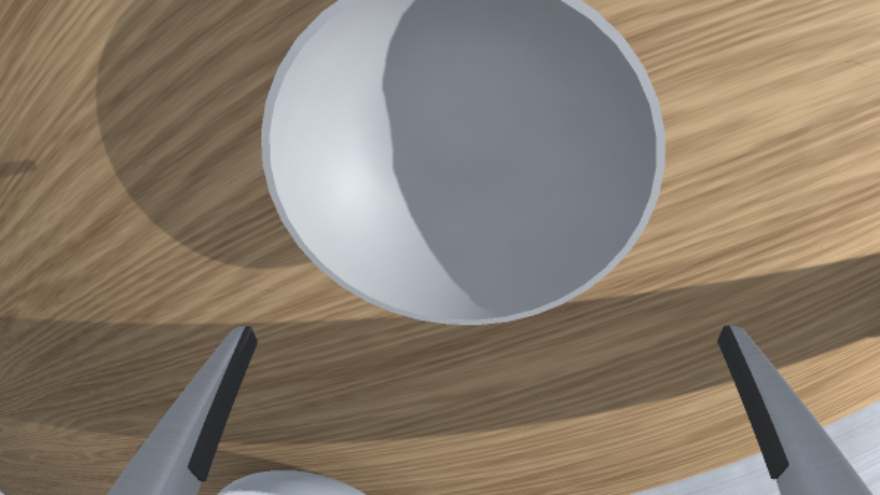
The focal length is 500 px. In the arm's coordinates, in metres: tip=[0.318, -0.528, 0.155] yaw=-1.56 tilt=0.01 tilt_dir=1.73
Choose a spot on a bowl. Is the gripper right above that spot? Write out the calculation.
Bowl: at (462, 144)
Where the gripper would land: (489, 123)
Gap right in the picture ≈ -0.010 m
Gap up in the picture ≈ -0.008 m
Picture right, in the arm's axes = (cos(yaw), sin(yaw)) = (cos(-1.56), sin(-1.56)) = (0.011, -1.000)
Picture up, in the arm's axes = (-sin(yaw), cos(yaw)) = (1.000, 0.011)
Move = gap right × picture right + gap up × picture up = -0.010 × (0.011, -1.000) + (-0.008) × (1.000, 0.011) = (-0.008, 0.010) m
New position = tip + move = (0.318, -0.528) + (-0.008, 0.010) = (0.310, -0.518) m
Length of the move = √((-0.008)² + 0.010²) = 0.013 m
Lined up (within 0.02 m)? 0.013 < 0.02, so yes
